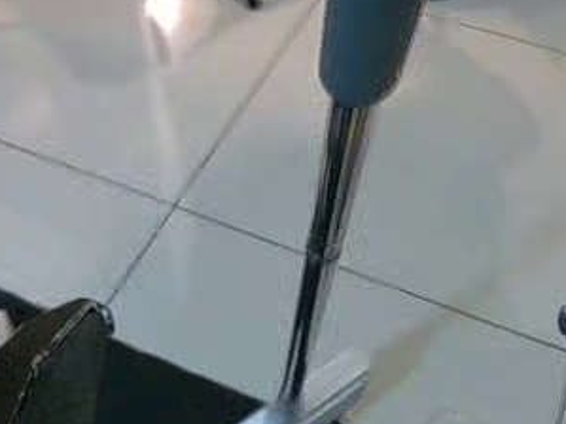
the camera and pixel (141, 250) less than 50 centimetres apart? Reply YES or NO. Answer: NO.
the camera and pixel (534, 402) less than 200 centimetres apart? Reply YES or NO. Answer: YES.
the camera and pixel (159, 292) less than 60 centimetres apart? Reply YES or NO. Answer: NO.
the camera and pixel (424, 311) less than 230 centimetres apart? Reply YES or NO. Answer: YES.
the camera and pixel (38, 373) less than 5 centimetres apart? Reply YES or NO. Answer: NO.
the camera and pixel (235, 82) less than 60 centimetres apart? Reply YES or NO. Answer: NO.
